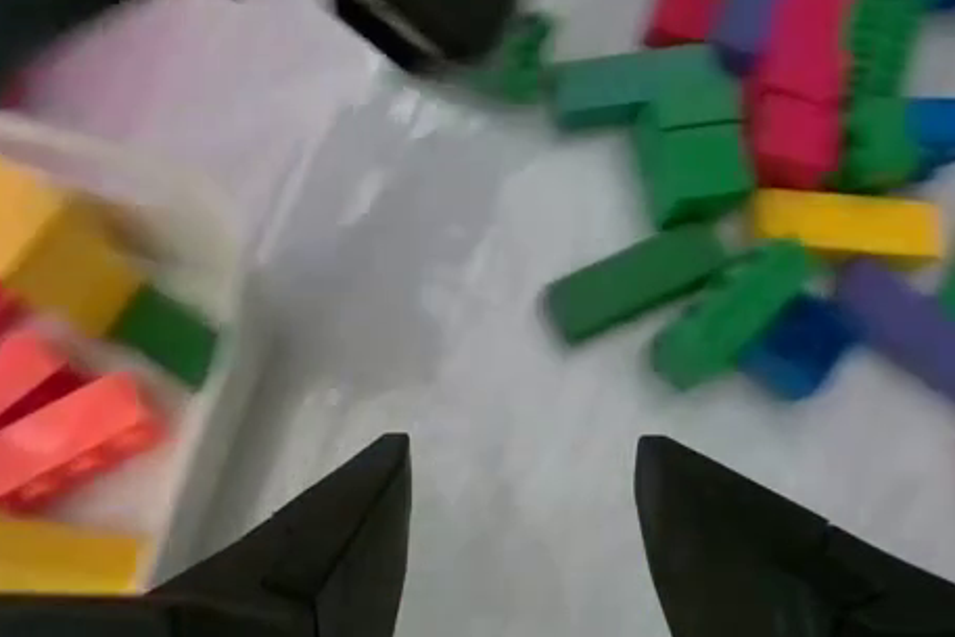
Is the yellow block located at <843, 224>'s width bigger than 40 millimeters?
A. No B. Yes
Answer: A
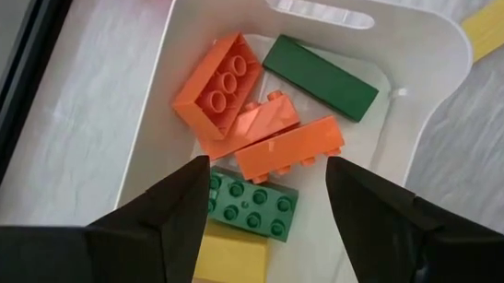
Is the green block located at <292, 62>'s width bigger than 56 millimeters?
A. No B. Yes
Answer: A
